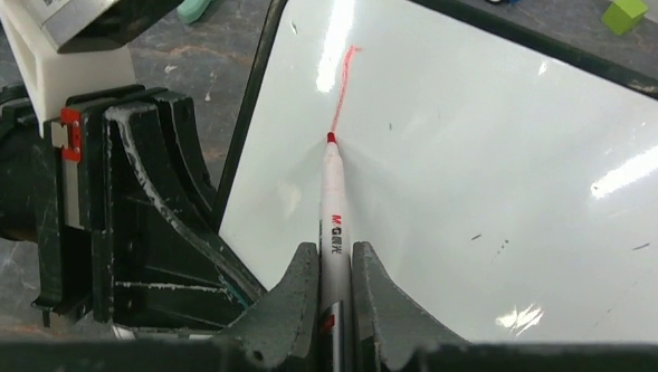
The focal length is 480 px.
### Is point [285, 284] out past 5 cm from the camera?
Yes.

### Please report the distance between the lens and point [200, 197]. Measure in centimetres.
22.1 cm.

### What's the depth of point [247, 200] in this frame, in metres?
0.207 m.

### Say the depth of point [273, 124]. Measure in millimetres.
193 mm.

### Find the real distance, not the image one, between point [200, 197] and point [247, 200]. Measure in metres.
0.027 m.

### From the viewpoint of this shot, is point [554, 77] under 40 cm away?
Yes.

